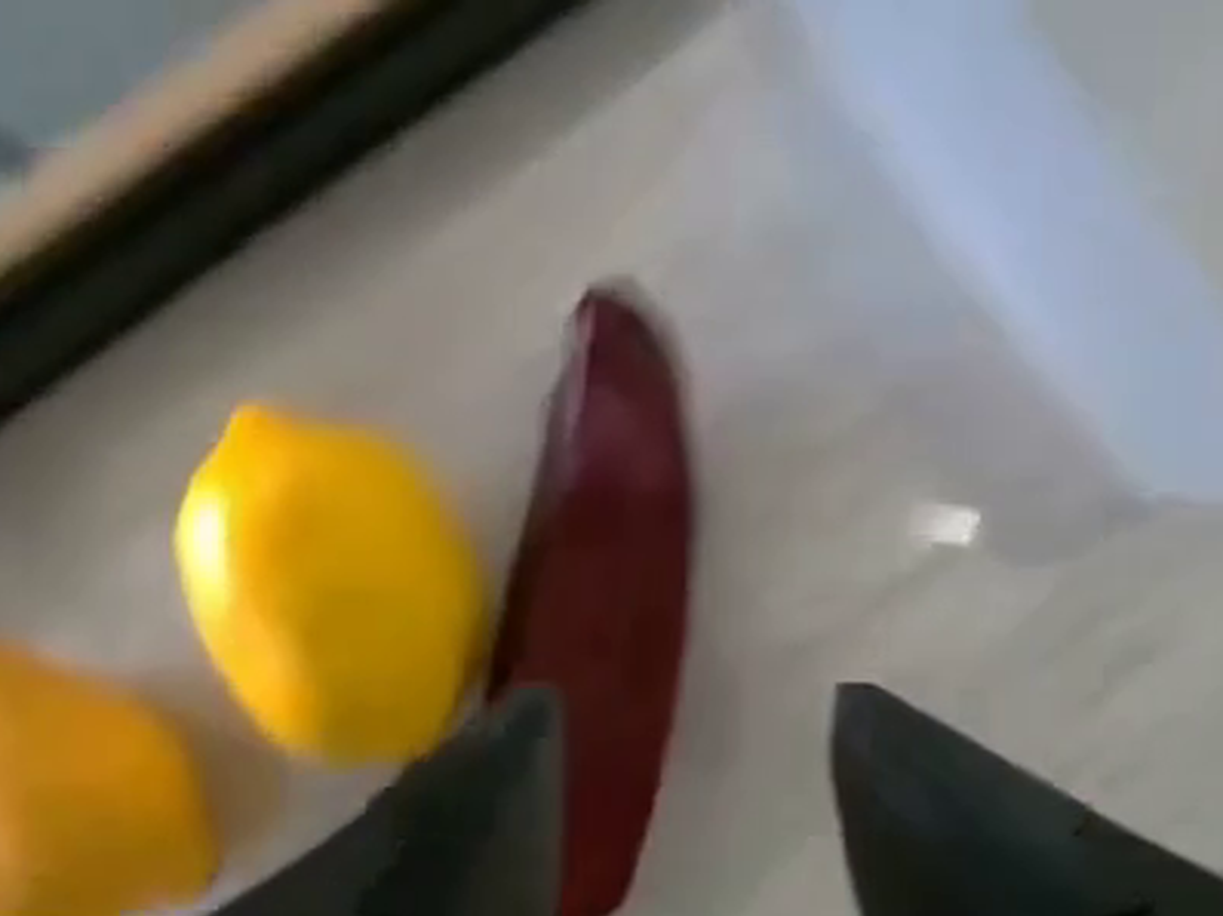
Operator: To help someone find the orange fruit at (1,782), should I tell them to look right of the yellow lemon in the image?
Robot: no
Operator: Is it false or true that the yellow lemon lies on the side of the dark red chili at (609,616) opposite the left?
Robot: false
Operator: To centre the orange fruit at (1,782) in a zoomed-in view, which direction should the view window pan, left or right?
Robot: left
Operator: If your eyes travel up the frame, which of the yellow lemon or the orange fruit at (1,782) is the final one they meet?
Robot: the yellow lemon
